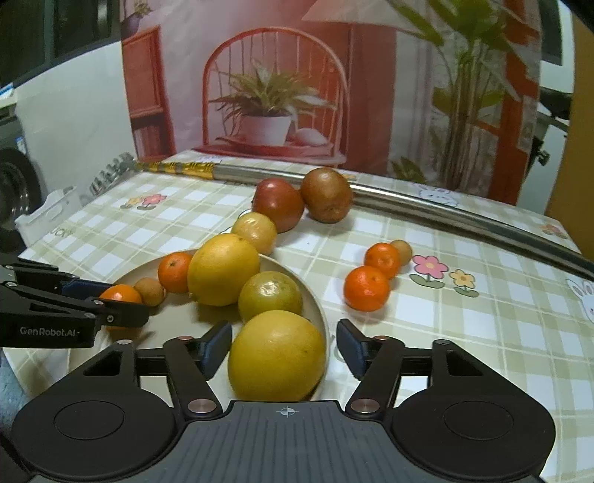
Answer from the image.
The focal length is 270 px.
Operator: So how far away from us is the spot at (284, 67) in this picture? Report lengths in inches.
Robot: approx. 22.4 inches
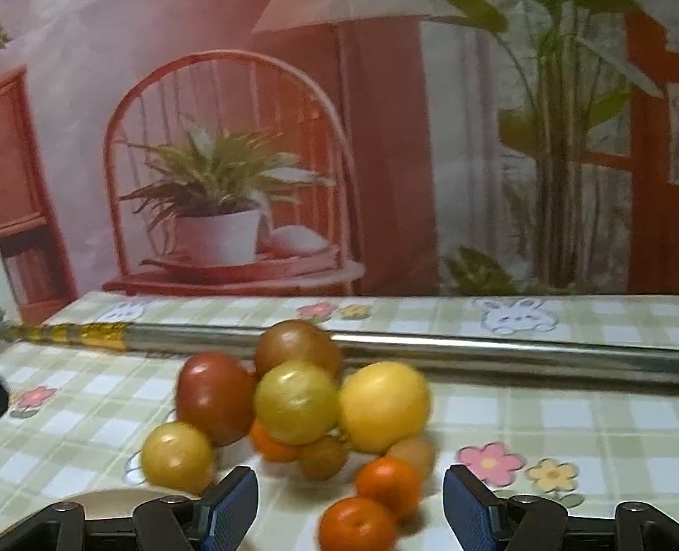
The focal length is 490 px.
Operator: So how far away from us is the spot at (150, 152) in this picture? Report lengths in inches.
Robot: approx. 29.0 inches
